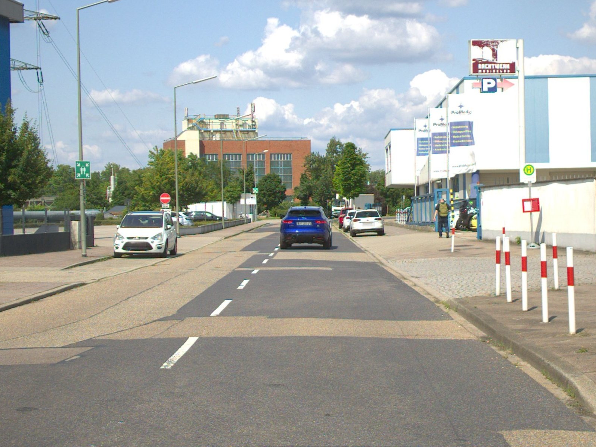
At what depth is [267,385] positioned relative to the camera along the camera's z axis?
38.3 ft

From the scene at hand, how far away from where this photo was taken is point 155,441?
8894mm

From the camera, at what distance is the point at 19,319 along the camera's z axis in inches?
807

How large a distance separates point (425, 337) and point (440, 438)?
7297 millimetres

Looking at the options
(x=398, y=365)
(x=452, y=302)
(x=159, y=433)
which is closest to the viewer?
(x=159, y=433)

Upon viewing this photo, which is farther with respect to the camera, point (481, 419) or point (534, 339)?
point (534, 339)

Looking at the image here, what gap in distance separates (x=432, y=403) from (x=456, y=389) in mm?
907

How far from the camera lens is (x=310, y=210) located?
48040 millimetres

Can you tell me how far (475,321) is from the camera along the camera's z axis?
17.6m

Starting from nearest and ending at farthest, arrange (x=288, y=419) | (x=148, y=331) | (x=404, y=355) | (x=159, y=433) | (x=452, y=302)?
(x=159, y=433)
(x=288, y=419)
(x=404, y=355)
(x=148, y=331)
(x=452, y=302)

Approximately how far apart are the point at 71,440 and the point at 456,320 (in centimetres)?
1050

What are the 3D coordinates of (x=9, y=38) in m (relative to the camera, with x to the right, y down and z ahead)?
(-15.17, -9.64, 67.24)

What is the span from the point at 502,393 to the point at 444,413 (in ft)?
4.34

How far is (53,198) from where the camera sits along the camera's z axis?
167 feet

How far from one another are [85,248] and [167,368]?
36.7 meters

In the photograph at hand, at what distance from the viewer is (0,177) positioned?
49095 millimetres

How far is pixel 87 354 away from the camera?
48.2 ft

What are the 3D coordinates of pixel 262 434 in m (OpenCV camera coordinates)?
(-0.25, 1.49, 9.06)

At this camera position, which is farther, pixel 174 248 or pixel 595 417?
pixel 174 248

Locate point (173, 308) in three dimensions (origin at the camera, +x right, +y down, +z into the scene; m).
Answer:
(-2.05, 1.40, 21.09)

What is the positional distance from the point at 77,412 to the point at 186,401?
0.95 meters

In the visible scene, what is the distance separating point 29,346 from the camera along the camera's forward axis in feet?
52.8

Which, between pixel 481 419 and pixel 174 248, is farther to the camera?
pixel 174 248
